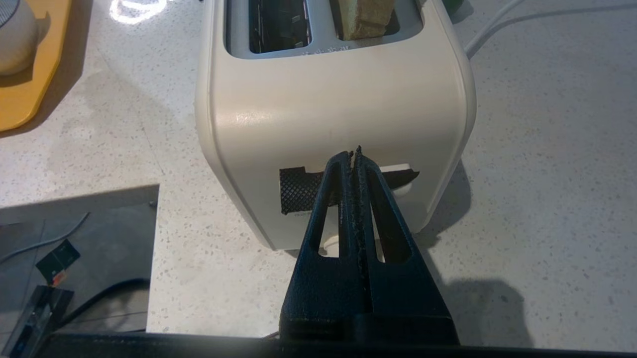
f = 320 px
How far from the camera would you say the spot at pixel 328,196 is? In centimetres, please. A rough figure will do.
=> The camera sees the spot at pixel 328,196 at a depth of 11 cm.
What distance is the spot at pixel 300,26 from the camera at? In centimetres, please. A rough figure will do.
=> From where the picture was taken, the spot at pixel 300,26 is about 16 cm away.
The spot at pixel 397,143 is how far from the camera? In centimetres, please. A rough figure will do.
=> The photo places the spot at pixel 397,143 at a depth of 13 cm.
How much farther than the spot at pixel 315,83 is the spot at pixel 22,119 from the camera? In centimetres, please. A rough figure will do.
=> The range offset of the spot at pixel 22,119 beyond the spot at pixel 315,83 is 21 cm.
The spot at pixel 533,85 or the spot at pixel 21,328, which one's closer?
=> Of the spot at pixel 21,328 and the spot at pixel 533,85, the lower depth value goes to the spot at pixel 533,85.
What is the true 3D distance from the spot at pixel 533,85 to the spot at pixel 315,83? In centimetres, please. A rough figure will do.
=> Taking depth into account, the spot at pixel 533,85 and the spot at pixel 315,83 are 31 cm apart.
